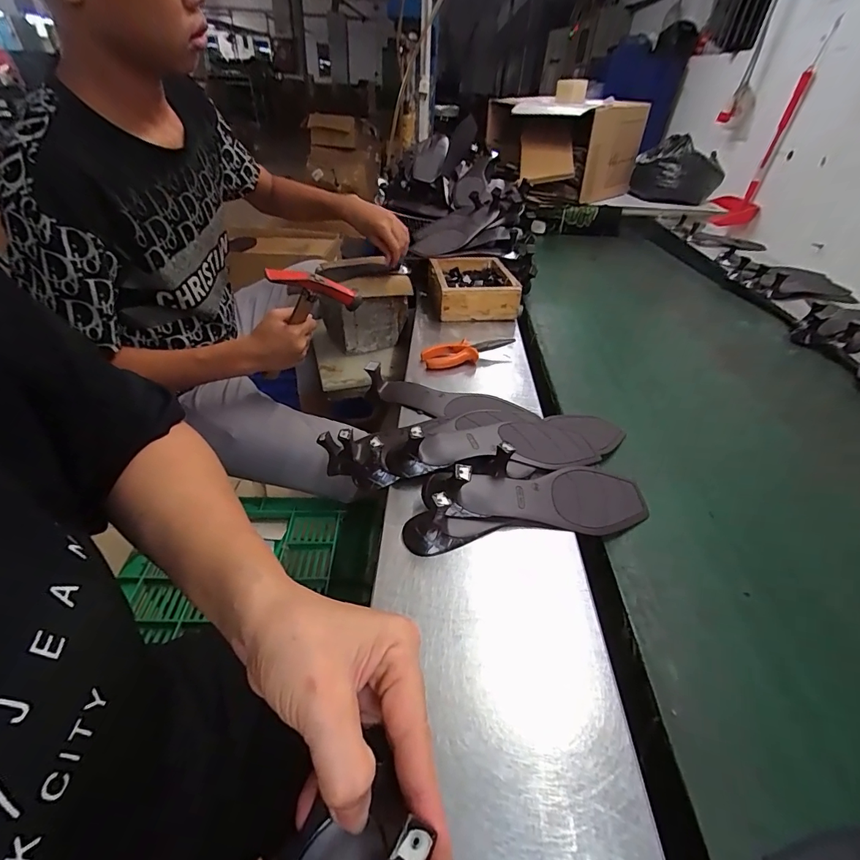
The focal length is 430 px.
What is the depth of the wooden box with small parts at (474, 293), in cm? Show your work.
Edge pixels: (428, 287), (521, 287)
Physical size across the view: about 18.9 cm
Size in the image = 521 - 428 = 93 px
Depth = focal length * physical size / size in the image = 430 * 18.9 / 93 = 87.4 cm
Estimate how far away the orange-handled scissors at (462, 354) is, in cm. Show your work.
Edge pixels: (420, 355), (515, 340)
Physical size across the view: about 15.7 cm
Size in the image = sqrt((515 - 420)^2 + (355 - 340)^2) = 96 px
Depth = focal length * physical size / size in the image = 430 * 15.7 / 96 = 70.3 cm
